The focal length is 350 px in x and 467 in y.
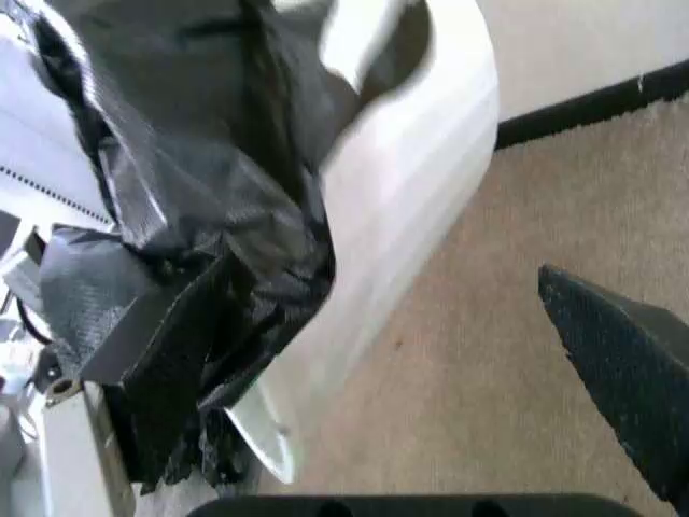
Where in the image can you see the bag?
(195, 162)

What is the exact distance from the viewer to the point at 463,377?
0.62 m

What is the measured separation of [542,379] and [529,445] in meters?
0.08

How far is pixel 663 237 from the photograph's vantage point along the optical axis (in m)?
0.50

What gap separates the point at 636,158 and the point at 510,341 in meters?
0.29

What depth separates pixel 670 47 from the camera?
0.49m

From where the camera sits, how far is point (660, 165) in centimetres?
52.8

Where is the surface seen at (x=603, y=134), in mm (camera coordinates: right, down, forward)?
(448, -160, 591)

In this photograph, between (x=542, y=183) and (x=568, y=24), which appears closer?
(x=568, y=24)

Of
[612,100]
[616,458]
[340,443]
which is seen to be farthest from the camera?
[340,443]

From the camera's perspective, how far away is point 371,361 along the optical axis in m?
0.76

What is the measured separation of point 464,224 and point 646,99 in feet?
1.04

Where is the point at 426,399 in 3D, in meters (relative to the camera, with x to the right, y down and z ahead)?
(0.161, 0.196, 0.656)

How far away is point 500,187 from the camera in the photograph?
0.69 m

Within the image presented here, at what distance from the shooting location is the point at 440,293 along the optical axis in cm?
70.7

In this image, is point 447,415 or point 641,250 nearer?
point 641,250

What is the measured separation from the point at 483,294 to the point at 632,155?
0.924 ft

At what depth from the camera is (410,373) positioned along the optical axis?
2.281 feet
